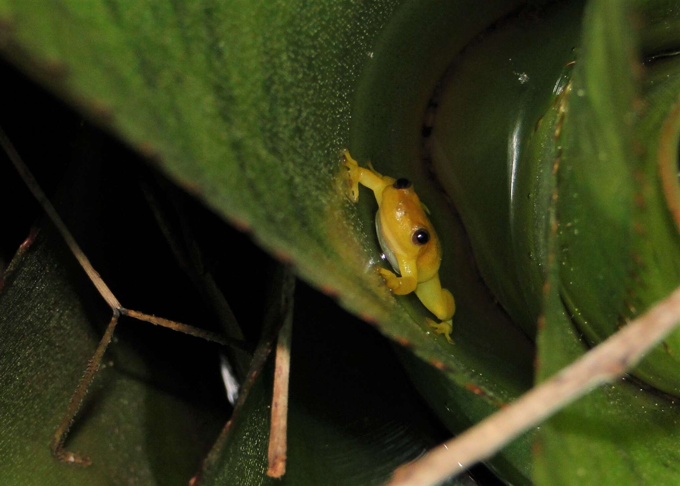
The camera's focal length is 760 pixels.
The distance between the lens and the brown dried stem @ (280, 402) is 12.8 centimeters.
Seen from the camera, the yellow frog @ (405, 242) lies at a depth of 14.9 centimeters.
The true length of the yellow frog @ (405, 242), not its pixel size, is 4.3 centimeters.
